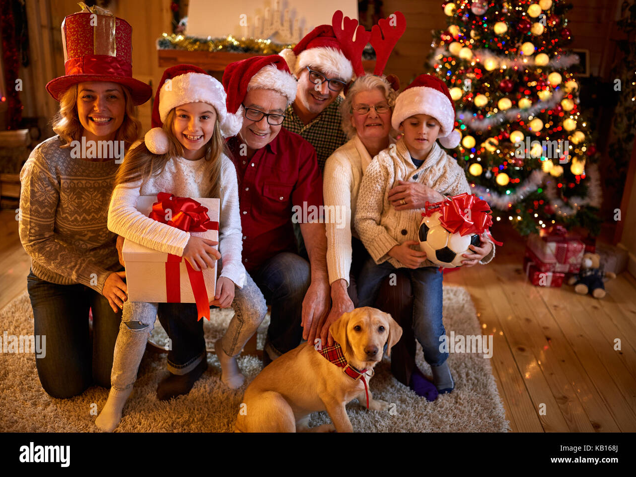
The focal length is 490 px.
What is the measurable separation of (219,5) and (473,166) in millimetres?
2491

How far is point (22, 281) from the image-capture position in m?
2.68

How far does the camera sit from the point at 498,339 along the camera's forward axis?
7.83ft

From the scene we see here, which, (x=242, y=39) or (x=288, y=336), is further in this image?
(x=242, y=39)

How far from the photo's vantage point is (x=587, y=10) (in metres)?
3.77

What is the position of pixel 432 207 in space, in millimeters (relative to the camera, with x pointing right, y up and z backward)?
(405, 108, -1741)

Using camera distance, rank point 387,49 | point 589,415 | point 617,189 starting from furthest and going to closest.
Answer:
1. point 617,189
2. point 387,49
3. point 589,415

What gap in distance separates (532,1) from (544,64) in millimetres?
370

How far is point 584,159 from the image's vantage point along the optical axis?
2.96m

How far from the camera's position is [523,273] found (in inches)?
122

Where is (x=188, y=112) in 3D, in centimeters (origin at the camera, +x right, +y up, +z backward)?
(-42, 42, -162)

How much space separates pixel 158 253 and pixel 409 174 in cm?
98

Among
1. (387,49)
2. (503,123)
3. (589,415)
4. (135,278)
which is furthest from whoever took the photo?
(503,123)

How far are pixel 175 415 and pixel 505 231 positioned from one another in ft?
9.37

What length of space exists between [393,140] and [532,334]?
3.99ft

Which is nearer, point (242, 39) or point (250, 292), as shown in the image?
point (250, 292)

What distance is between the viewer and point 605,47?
3.78 meters

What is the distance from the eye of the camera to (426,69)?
3.37m

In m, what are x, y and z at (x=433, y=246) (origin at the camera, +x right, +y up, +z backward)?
(0.40, -0.03, -1.71)

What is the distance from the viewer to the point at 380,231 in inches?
74.0

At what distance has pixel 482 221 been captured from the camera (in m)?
1.68

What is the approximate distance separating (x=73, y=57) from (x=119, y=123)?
257mm

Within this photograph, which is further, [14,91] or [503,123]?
[14,91]
